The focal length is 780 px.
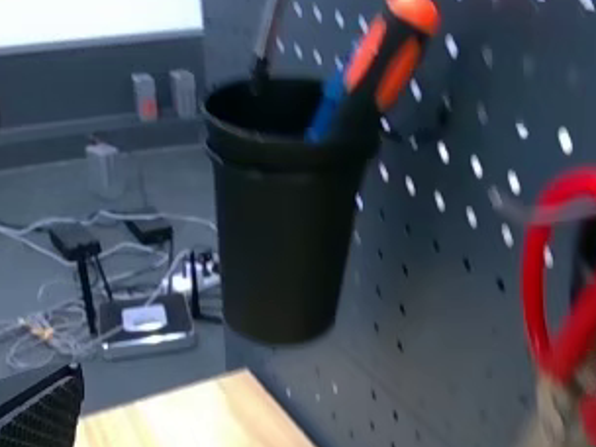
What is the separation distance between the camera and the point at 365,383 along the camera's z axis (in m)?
0.48

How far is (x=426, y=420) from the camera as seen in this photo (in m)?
0.42

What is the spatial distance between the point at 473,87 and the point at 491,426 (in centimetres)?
16.2

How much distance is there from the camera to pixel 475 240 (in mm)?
342

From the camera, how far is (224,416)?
0.56 m

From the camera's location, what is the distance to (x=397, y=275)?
0.42 metres

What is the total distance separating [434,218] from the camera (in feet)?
1.20

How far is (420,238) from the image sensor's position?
0.38m

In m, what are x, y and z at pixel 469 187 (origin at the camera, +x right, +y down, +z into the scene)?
(0.073, -0.015, 0.338)

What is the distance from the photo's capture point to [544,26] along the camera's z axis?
0.944 ft

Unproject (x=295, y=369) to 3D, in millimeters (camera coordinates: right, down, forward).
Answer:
(-3, 112, 585)

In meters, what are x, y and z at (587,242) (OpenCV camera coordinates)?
(0.093, 0.006, 0.253)

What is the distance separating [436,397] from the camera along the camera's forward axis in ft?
1.34
